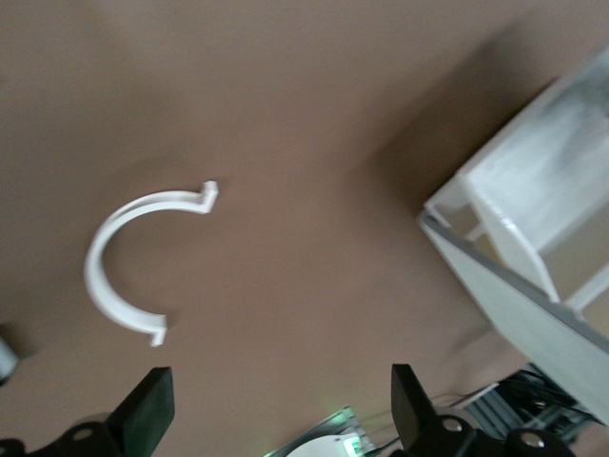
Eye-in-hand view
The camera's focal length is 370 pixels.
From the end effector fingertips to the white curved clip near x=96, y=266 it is 11 inches.
